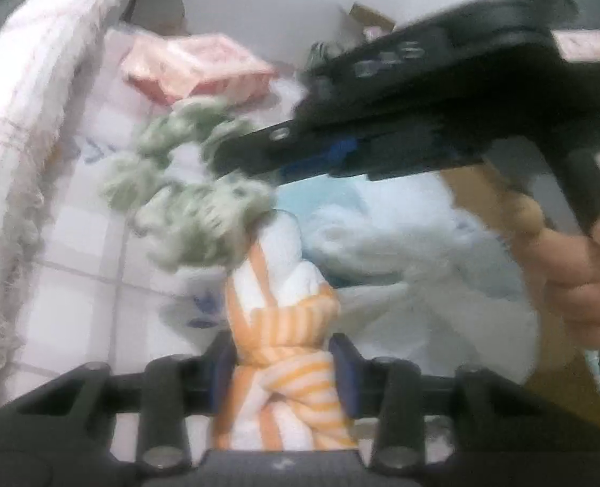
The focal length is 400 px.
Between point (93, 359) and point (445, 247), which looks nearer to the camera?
point (93, 359)

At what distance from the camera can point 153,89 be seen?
0.405 m

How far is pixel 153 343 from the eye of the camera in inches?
9.30

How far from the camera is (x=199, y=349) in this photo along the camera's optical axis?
0.827ft

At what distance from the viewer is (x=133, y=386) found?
8.8cm

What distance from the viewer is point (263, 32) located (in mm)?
1794

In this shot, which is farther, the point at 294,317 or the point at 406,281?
the point at 406,281

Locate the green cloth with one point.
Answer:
(193, 200)

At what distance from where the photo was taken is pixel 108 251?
261 mm

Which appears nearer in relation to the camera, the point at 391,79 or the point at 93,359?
the point at 391,79

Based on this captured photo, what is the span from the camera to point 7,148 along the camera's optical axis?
8.07 inches

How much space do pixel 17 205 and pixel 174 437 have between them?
215 millimetres

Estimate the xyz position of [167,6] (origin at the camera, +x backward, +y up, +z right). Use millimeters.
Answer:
(-1568, 1126, -612)

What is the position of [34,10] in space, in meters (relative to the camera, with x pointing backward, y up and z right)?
(-0.359, 0.300, -0.333)

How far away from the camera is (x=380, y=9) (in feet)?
5.940

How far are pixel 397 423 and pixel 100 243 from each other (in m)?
0.250

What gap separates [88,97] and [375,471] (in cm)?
42.4

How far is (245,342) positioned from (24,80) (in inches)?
11.11
